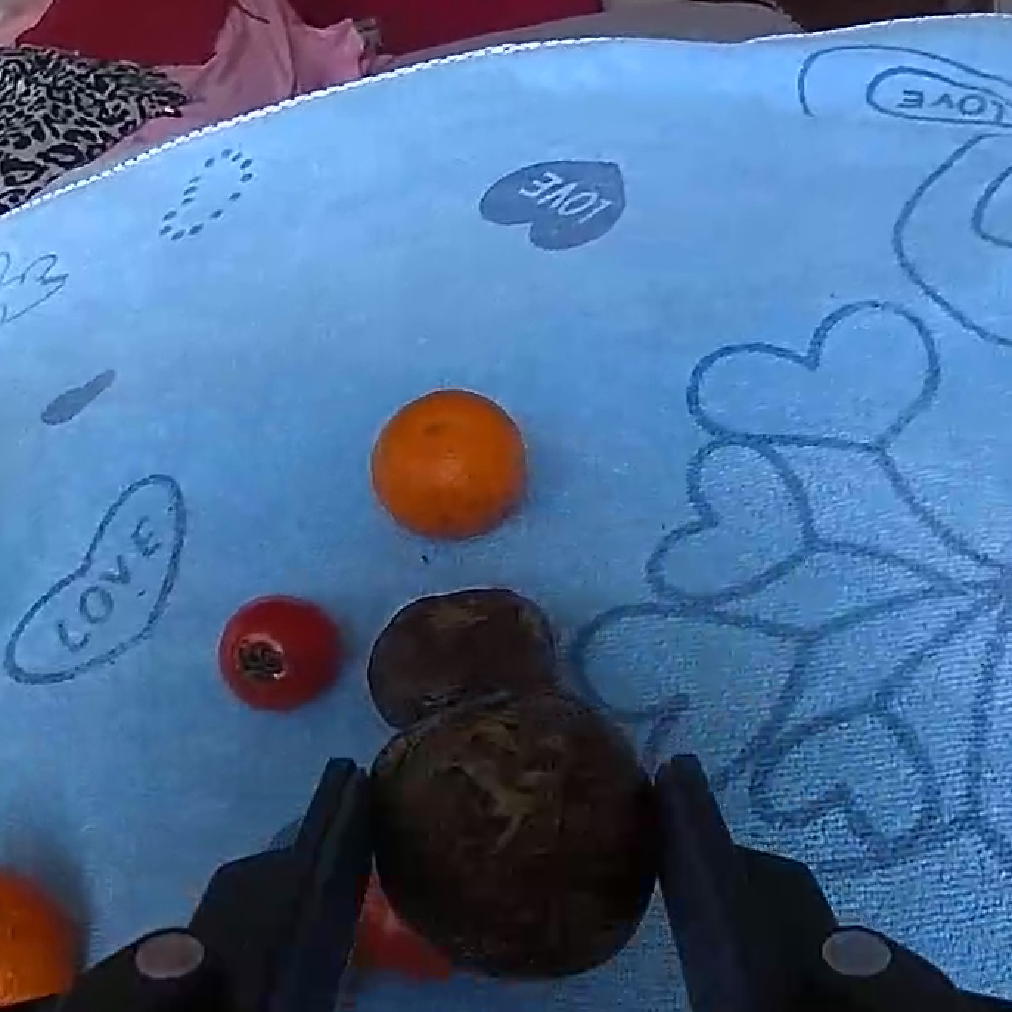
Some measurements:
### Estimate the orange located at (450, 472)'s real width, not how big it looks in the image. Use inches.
Approximately 1.6 inches

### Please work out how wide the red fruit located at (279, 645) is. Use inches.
Approximately 1.1 inches

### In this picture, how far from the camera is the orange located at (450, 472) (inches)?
Approximately 8.9 inches

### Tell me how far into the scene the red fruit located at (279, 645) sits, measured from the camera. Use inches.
Approximately 7.9 inches

